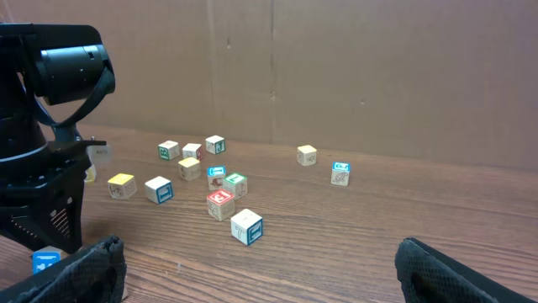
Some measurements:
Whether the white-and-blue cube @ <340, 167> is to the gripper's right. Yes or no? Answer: yes
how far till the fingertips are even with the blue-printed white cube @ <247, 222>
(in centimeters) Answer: 20.8cm
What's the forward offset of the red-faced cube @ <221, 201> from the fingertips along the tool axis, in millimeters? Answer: 254mm
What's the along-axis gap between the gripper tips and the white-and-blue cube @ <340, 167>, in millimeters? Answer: 352mm
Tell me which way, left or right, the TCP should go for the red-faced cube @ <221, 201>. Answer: left
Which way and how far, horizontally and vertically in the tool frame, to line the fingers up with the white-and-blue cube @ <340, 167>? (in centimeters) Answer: right 12.7cm and down 15.4cm
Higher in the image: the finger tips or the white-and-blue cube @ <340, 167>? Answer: the white-and-blue cube @ <340, 167>
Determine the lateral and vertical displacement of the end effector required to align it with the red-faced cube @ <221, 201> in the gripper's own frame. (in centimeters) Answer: left 6.7cm and down 15.9cm
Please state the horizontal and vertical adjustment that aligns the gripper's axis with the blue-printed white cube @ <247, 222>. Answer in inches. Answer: left 1.0in and down 6.2in
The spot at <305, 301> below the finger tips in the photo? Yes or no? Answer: yes
